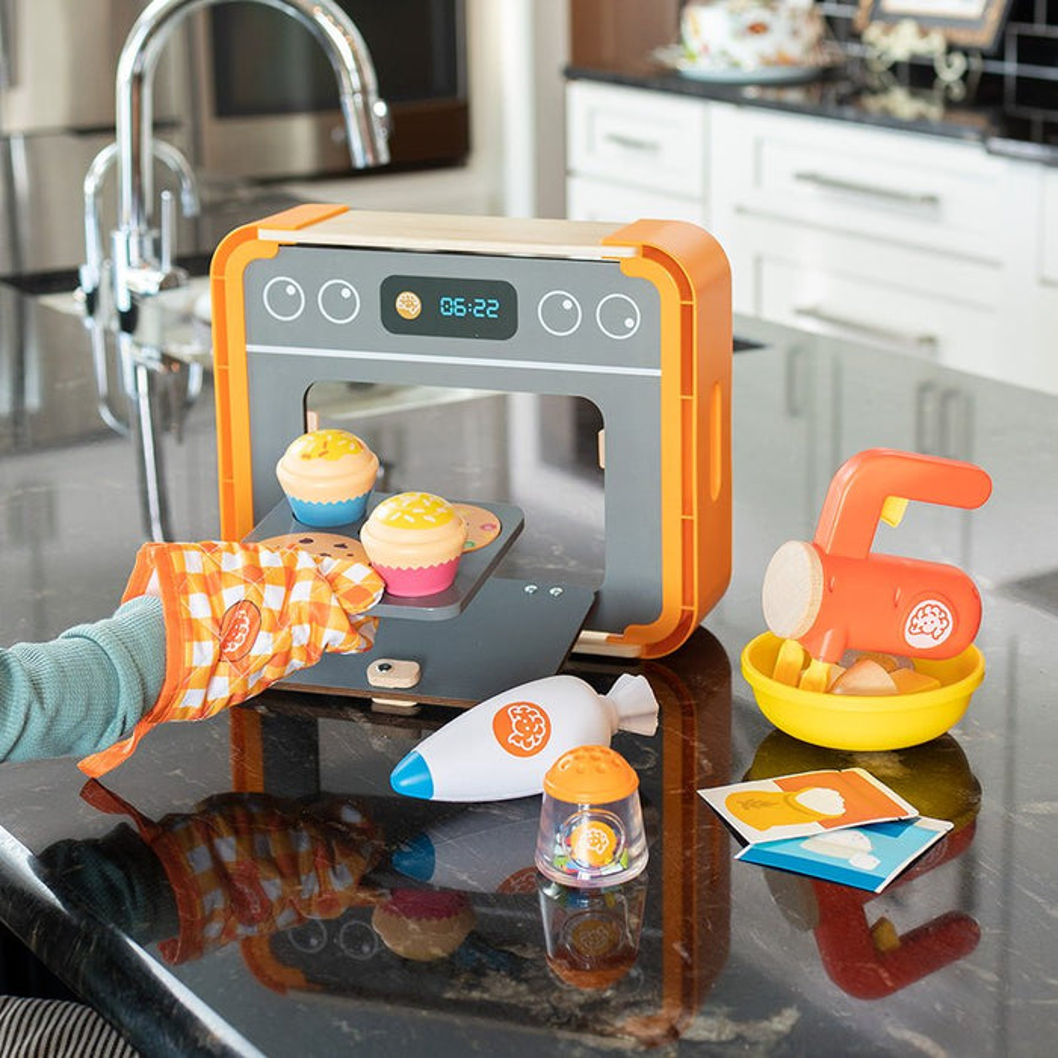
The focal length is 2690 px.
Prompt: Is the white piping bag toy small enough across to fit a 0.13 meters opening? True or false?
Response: true

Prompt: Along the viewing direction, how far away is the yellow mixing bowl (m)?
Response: approx. 1.41 meters

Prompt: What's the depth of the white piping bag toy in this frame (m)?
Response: approx. 1.39 meters

